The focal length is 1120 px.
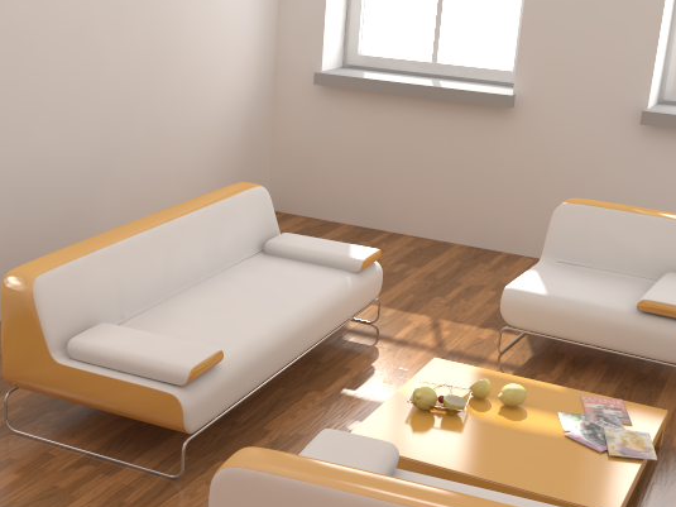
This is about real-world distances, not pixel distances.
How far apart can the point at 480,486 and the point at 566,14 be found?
148 inches

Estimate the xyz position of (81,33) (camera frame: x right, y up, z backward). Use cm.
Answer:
(-130, 111, -568)

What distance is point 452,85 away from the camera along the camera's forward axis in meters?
7.26

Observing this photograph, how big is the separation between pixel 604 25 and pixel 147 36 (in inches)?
105

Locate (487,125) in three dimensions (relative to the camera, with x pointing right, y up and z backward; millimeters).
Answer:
(929, 796, -7166)

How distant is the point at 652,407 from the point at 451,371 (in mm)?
828

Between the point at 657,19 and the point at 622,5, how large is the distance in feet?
0.71

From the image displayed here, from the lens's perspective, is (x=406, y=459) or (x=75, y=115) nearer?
(x=406, y=459)

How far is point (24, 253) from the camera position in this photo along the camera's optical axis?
5.55m

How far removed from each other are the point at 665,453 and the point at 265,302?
176 cm

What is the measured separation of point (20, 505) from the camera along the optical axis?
3.76 metres

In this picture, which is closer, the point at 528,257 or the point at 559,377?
the point at 559,377

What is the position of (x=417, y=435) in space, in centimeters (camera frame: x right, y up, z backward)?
(30, -68, -420)

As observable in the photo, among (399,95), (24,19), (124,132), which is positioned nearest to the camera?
(24,19)

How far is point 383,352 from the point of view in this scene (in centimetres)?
543

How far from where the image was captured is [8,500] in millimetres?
3787

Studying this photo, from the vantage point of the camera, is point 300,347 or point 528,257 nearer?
point 300,347

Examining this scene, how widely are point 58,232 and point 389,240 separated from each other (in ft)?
7.90

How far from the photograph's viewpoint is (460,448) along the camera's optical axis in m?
4.12

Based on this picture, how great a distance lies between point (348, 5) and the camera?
774 cm

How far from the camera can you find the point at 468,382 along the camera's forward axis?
4735 mm

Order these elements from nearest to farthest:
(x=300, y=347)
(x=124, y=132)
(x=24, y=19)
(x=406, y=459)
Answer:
(x=406, y=459), (x=300, y=347), (x=24, y=19), (x=124, y=132)

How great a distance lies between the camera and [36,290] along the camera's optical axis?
409cm
